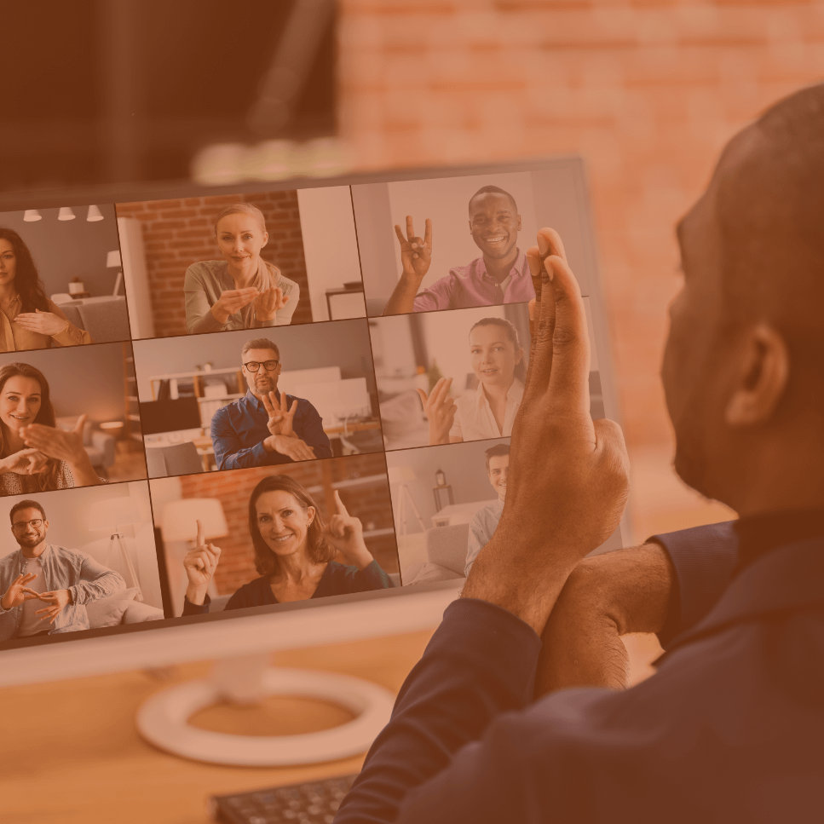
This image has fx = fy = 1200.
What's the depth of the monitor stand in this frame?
46.0 inches

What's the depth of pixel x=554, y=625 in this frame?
32.6 inches

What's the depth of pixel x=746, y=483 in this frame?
26.7 inches

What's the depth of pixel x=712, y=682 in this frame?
24.2 inches

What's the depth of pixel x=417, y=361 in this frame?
37.8 inches

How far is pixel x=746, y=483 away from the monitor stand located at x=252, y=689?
25.3 inches

